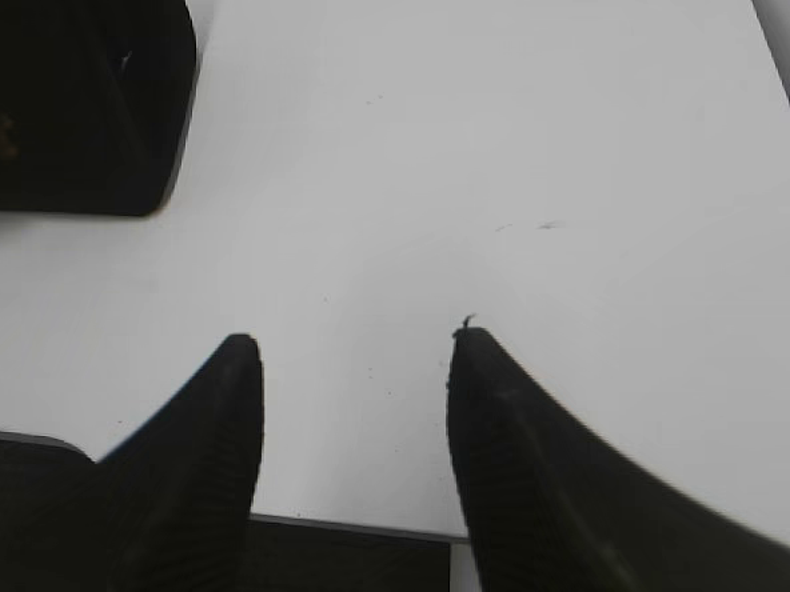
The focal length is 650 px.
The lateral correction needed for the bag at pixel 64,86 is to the left.
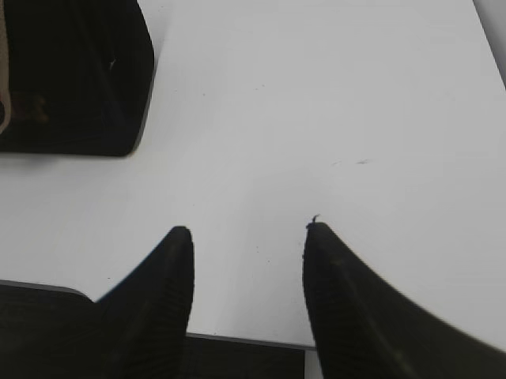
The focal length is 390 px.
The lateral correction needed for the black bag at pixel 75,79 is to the left.
